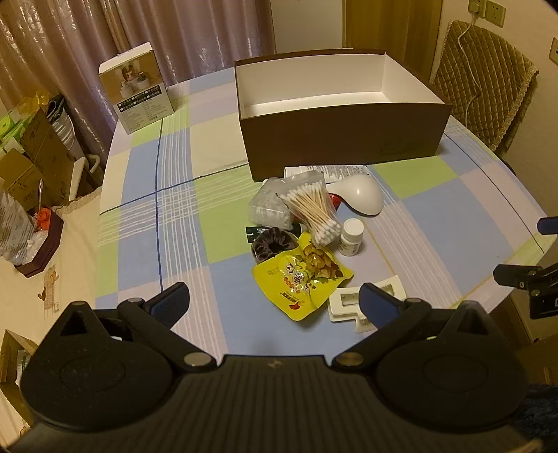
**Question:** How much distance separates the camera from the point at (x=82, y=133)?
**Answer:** 1302 mm

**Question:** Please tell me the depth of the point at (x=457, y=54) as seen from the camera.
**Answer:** 653 mm

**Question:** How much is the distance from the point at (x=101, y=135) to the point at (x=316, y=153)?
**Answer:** 1697 mm

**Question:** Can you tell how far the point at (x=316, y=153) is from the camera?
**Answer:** 376 mm

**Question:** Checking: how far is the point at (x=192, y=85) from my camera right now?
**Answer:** 653 mm

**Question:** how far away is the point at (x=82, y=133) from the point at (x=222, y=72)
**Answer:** 1280 mm

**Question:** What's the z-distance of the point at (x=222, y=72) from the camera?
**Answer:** 685 mm

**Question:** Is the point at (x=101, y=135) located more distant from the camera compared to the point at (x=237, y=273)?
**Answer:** Yes

